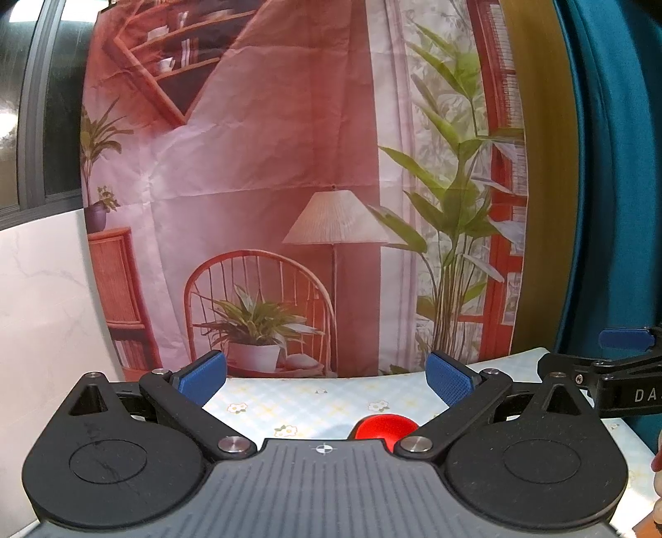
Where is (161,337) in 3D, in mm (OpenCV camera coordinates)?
(-482, 169, 812)

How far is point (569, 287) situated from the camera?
0.743m

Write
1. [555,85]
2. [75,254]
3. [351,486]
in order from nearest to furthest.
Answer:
[351,486], [555,85], [75,254]

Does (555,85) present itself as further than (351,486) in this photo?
Yes

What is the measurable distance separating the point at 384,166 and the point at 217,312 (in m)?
0.549

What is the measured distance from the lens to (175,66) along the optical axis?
585mm

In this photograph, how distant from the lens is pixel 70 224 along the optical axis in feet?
2.489

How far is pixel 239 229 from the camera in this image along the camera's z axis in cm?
70.9

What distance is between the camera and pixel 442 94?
0.587m

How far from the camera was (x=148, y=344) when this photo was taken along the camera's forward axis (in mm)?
819

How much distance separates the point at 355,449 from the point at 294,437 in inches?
21.79

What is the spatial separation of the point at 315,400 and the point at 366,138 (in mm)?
591

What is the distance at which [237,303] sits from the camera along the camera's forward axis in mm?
765

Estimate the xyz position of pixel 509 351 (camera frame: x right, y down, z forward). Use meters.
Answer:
(0.529, 0.205, 0.756)

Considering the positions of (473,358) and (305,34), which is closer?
(305,34)

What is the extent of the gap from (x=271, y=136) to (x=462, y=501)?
2.350 feet

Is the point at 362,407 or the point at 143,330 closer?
the point at 362,407

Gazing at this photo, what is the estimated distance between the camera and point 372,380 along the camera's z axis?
0.711 metres

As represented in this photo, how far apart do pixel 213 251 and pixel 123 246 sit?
0.288 metres

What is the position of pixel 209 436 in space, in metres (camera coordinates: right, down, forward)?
(-0.027, 0.037, 0.062)

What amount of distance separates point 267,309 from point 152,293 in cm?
34.3

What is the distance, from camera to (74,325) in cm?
80.0

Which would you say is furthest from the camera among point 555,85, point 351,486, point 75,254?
point 75,254
